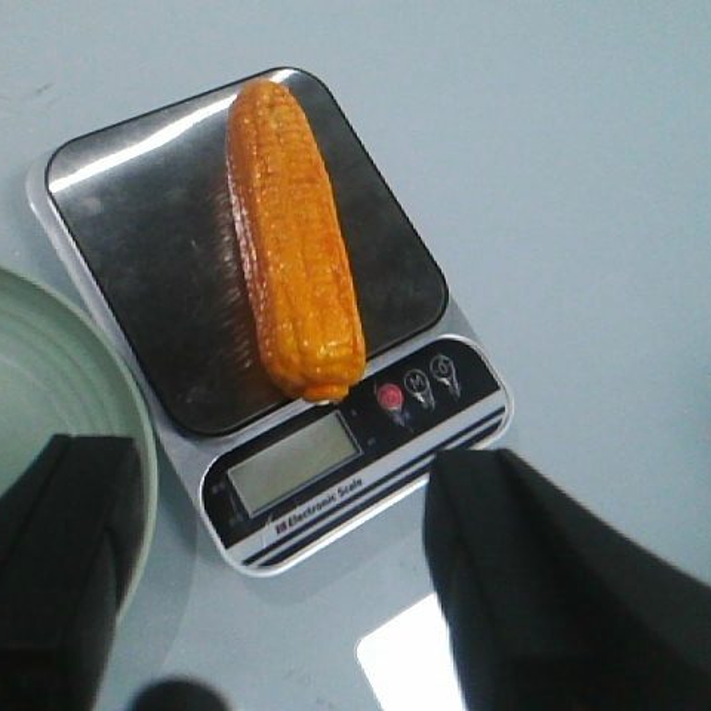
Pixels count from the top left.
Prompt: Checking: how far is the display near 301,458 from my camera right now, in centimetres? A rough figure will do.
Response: 30 centimetres

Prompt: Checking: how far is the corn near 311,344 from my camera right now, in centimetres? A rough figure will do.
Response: 25 centimetres

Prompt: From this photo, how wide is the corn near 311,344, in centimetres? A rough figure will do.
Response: 4 centimetres

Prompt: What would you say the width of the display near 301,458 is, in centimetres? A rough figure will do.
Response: 2 centimetres

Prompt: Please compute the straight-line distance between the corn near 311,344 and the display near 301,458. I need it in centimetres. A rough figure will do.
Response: 6 centimetres

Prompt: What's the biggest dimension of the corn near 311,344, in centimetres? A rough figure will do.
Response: 13 centimetres

